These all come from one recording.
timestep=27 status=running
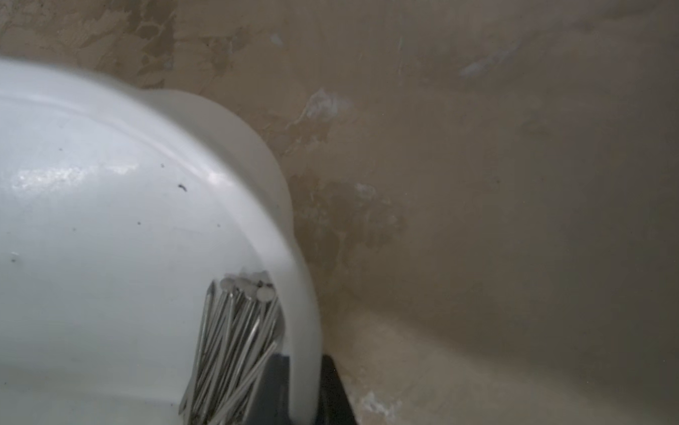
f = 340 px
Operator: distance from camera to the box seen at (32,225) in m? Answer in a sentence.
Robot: The range from the camera to the box seen at (32,225) is 0.118 m.
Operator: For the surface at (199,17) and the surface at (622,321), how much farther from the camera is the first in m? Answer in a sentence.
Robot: Along the optical axis, the surface at (199,17) is offset behind the surface at (622,321) by 0.067 m.
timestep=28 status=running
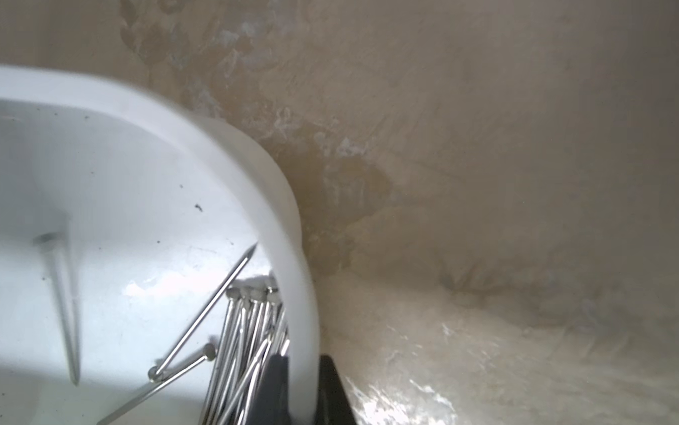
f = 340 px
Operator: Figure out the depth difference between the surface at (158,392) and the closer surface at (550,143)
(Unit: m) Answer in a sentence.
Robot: The difference in camera distance, the surface at (158,392) minus the surface at (550,143), is 0.041 m.
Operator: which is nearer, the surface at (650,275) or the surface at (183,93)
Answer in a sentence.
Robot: In the depth comparison of the surface at (650,275) and the surface at (183,93), the closer one is the surface at (650,275).
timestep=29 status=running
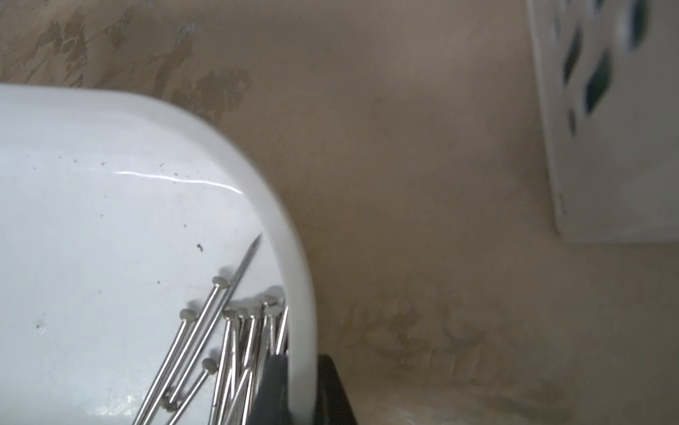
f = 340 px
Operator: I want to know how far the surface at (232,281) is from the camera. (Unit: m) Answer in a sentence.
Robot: The distance from the camera to the surface at (232,281) comes out to 0.133 m.
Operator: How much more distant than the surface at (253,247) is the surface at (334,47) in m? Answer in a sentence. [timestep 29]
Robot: The front-to-back separation from the surface at (253,247) back to the surface at (334,47) is 0.022 m.
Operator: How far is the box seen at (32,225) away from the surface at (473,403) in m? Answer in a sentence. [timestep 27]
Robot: The box seen at (32,225) and the surface at (473,403) sit about 0.177 m from each other.
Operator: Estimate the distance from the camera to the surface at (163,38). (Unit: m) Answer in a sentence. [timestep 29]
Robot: Measured from the camera, the surface at (163,38) is 0.197 m away.
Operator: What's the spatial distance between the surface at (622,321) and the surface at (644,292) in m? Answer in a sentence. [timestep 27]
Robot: The segment joining the surface at (622,321) and the surface at (644,292) has a length of 0.011 m.
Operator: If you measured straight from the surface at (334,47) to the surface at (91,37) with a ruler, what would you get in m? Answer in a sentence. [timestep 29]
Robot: The surface at (91,37) lies at a distance from the surface at (334,47) of about 0.215 m.
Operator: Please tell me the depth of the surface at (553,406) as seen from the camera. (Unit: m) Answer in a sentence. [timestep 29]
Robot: The distance between the lens and the surface at (553,406) is 0.111 m.
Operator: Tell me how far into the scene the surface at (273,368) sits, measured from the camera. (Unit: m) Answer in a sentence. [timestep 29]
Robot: The distance from the camera to the surface at (273,368) is 0.089 m.
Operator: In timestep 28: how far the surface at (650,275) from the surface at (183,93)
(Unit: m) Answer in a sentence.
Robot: The 3D distance between the surface at (650,275) and the surface at (183,93) comes to 0.184 m.
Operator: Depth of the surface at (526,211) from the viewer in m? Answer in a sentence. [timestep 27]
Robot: The surface at (526,211) has a depth from the camera of 0.134 m.
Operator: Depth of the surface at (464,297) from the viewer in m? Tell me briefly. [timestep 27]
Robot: The depth of the surface at (464,297) is 0.138 m.
